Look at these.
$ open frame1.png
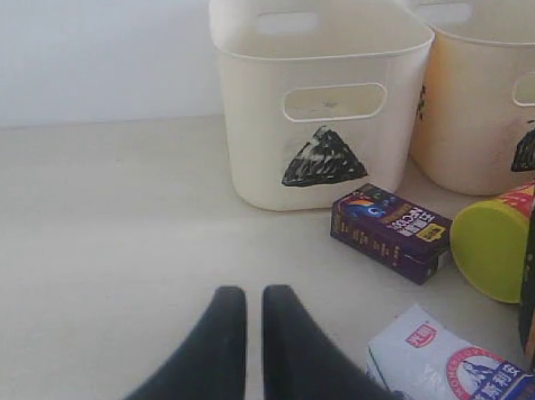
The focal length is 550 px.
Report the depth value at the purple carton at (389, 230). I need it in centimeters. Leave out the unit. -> 40.4
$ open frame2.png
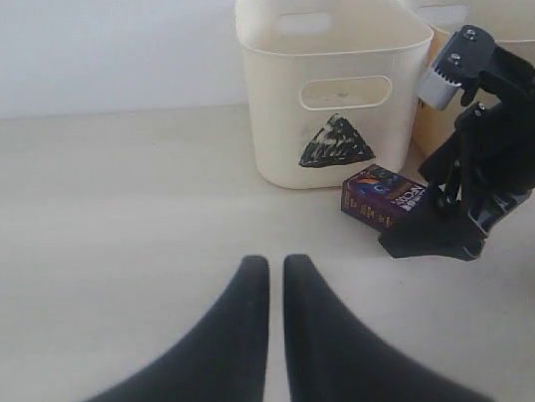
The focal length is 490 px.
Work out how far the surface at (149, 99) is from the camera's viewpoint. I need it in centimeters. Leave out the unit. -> 65.9
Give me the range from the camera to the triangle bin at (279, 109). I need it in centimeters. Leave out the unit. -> 42.7
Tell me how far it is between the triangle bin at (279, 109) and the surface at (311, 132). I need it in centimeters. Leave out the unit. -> 3.6
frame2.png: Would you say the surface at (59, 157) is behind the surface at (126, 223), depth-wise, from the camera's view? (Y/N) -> Y
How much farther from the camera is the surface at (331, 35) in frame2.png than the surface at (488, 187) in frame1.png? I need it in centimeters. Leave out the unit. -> 13.1
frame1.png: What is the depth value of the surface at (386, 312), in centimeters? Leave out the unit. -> 37.7
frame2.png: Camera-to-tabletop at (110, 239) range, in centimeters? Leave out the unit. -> 43.3
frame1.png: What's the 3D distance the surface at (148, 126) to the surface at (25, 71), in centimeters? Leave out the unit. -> 14.8
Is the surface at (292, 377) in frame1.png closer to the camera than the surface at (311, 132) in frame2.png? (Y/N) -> Y
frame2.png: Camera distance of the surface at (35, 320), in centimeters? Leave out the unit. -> 35.7
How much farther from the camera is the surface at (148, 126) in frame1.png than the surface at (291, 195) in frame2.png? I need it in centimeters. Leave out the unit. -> 17.3
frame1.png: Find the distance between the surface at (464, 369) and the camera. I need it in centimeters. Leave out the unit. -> 27.0
